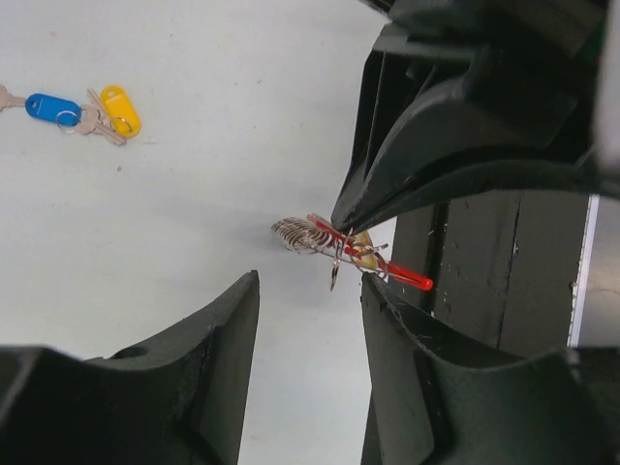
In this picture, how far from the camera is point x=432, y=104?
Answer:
8.5 centimetres
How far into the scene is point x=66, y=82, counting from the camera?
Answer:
33.2 centimetres
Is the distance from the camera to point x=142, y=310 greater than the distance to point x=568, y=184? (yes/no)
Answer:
Yes
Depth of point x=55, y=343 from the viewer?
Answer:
33.3 centimetres
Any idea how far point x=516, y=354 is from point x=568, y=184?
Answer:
28.4 centimetres
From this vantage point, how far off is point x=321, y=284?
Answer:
33.0 centimetres
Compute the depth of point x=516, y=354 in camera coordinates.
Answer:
32.5 centimetres
